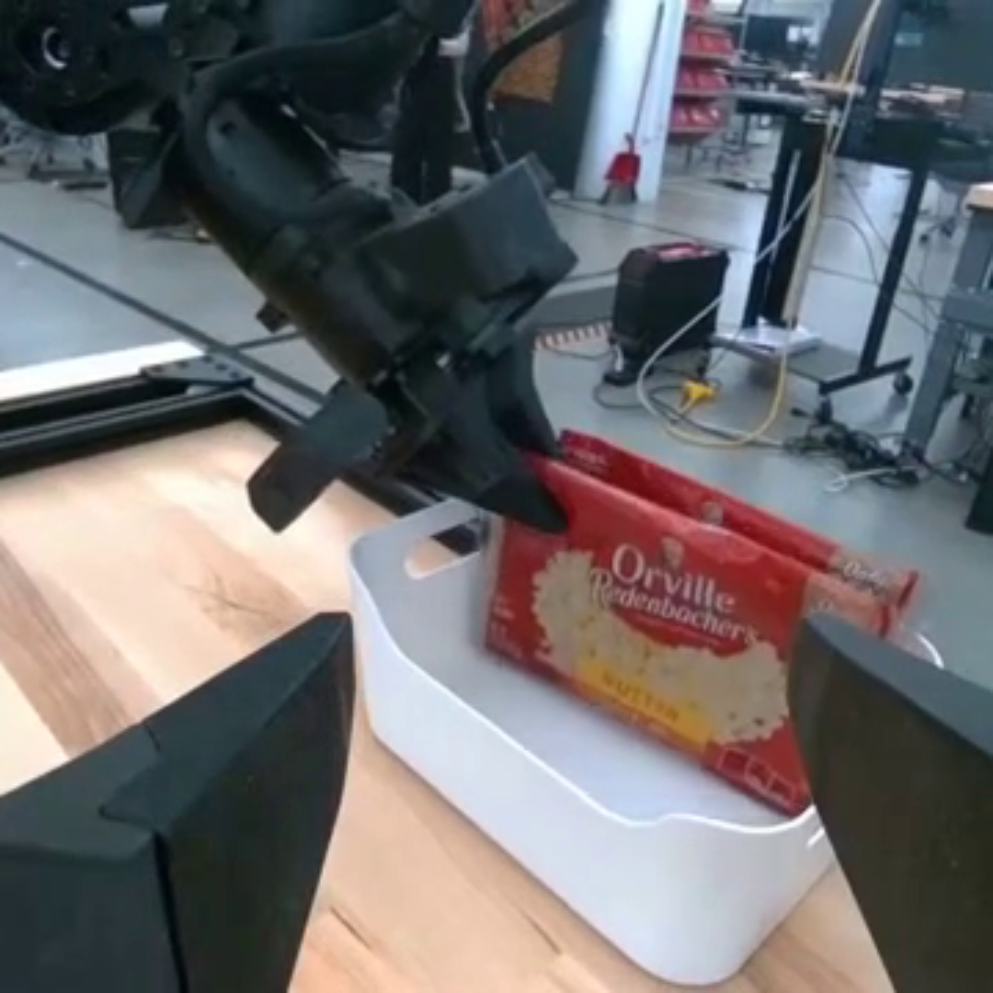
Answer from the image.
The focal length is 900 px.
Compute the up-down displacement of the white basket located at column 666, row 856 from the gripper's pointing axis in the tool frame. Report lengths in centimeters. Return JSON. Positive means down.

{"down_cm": 13.4}

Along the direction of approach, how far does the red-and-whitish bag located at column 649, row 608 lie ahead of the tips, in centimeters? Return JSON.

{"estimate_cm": 22.5}

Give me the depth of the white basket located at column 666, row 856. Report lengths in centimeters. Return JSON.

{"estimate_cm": 26.1}

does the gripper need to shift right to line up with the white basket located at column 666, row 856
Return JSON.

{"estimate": true}

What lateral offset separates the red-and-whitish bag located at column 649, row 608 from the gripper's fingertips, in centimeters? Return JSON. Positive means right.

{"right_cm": 5.2}

